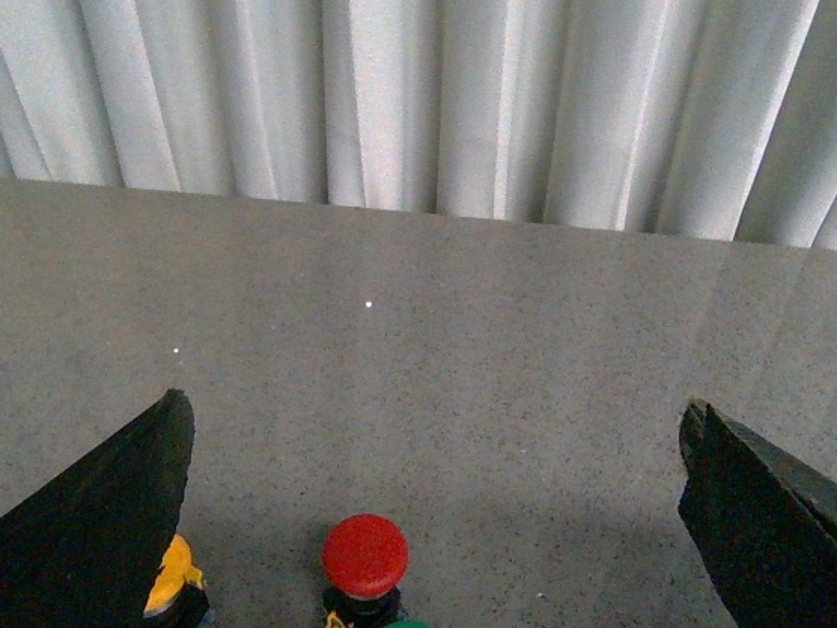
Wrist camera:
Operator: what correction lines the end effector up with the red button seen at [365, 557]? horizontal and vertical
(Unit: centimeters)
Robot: left 1.4, then down 16.5
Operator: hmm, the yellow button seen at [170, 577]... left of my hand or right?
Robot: left
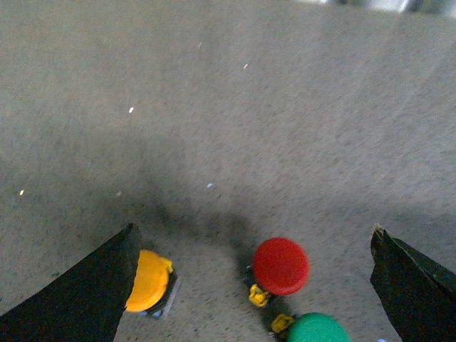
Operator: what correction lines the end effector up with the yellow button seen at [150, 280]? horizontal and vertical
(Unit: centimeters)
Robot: left 5.9, then down 8.3
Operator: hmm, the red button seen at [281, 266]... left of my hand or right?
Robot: right
